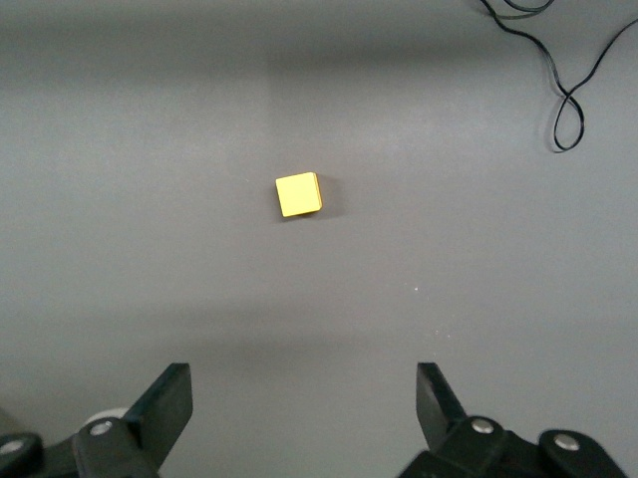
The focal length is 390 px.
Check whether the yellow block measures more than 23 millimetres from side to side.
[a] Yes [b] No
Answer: a
